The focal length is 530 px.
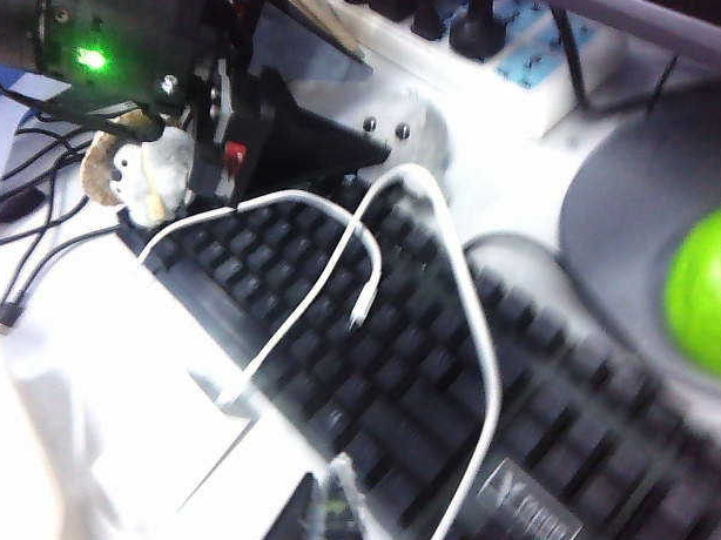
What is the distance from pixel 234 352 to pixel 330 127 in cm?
14.6

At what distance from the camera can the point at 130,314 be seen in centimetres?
37.1

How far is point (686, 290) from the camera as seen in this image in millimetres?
231

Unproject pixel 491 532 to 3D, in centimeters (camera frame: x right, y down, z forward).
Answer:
(5.6, 11.3, 23.0)

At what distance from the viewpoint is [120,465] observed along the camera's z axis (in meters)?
0.280

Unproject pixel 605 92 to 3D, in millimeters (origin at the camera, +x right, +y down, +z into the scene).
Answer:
(173, -126, 376)

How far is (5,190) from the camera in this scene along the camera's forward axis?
0.462 meters

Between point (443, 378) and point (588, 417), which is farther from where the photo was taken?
point (443, 378)

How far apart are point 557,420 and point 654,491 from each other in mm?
45

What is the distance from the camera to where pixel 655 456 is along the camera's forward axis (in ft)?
0.749

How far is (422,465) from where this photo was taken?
247 millimetres

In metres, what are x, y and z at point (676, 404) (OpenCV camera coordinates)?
(0.138, 0.059, 0.232)

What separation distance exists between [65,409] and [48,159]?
24.2cm

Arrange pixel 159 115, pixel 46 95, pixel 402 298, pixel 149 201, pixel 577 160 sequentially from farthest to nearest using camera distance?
pixel 46 95
pixel 577 160
pixel 149 201
pixel 402 298
pixel 159 115

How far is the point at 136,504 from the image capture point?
10.58 inches

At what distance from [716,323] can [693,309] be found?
0.038ft

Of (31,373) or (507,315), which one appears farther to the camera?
(31,373)

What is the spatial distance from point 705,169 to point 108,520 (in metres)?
0.397

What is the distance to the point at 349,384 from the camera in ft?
0.902

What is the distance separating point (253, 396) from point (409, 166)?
6.49 inches

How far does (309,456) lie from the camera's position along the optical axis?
0.294 m

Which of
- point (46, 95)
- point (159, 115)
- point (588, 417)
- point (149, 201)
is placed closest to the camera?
point (588, 417)

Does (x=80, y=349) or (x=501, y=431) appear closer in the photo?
(x=501, y=431)
